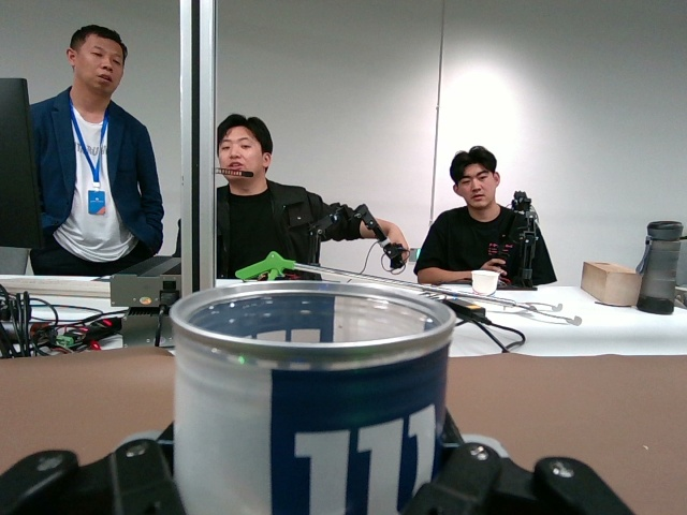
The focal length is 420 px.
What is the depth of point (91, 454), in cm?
37.8
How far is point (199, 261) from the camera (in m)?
0.564
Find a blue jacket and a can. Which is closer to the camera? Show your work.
Blue jacket: pixel (134, 187), depth ≈ 162.2 cm
Can: pixel (311, 385), depth ≈ 9.5 cm
Depths: 9.5 < 162.2
Closer: can
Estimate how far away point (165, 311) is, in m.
0.679
